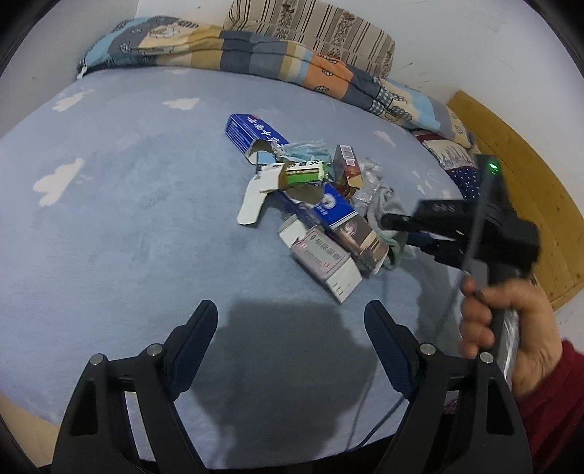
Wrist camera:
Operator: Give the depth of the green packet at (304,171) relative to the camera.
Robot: 0.205 metres.
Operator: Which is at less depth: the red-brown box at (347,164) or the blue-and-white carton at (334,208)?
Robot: The blue-and-white carton.
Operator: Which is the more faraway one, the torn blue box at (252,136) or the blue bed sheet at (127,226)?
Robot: The torn blue box.
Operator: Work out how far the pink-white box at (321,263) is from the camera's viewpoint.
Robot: 0.199 metres.
